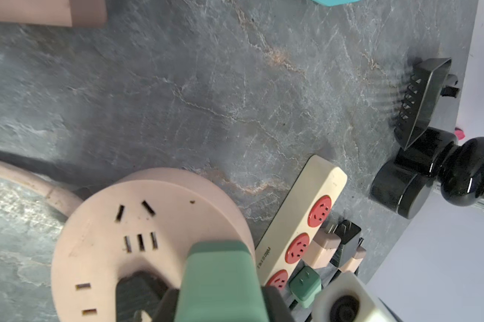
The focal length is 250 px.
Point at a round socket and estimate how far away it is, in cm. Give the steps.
Location: (320, 209)
Edges: (312, 227), (327, 195)
Apparent size = sqrt((327 - 312)^2 + (227 - 195)^2) = 35 px
True size: about 3.5 cm
Distance = focal length * true size / apparent size = 250 * 3.5 / 35 = 25.0 cm
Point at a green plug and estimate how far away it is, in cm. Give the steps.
Location: (306, 284)
Edges: (295, 297), (318, 274)
Apparent size = sqrt((318 - 295)^2 + (297 - 274)^2) = 33 px
True size: about 4.6 cm
Distance = focal length * true size / apparent size = 250 * 4.6 / 33 = 34.8 cm
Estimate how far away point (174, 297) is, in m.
0.085
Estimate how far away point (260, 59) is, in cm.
18.7
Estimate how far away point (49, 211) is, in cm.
14.4
